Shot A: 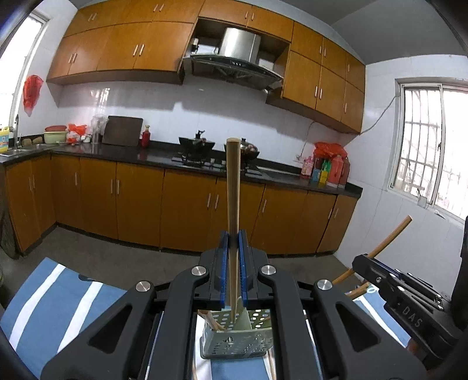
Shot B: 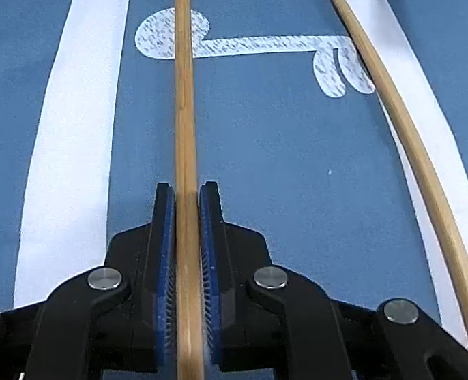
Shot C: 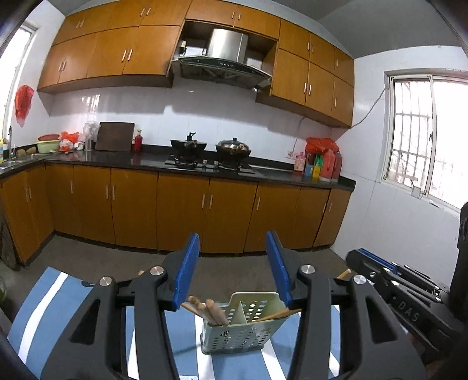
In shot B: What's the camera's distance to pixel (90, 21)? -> 0.17 meters
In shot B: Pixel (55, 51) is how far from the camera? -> 0.16 meters
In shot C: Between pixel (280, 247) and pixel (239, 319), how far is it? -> 0.24 meters
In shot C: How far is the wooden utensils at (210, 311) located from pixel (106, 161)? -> 1.40 meters
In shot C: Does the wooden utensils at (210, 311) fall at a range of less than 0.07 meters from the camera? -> nope
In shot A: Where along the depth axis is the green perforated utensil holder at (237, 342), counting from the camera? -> 0.21 meters
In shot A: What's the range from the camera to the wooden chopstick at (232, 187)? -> 0.10 meters
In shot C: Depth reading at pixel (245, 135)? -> 1.88 meters
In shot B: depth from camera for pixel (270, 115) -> 0.16 meters
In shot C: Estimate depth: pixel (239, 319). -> 0.25 meters
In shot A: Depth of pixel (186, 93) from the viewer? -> 1.60 meters
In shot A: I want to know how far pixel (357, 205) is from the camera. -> 1.69 meters
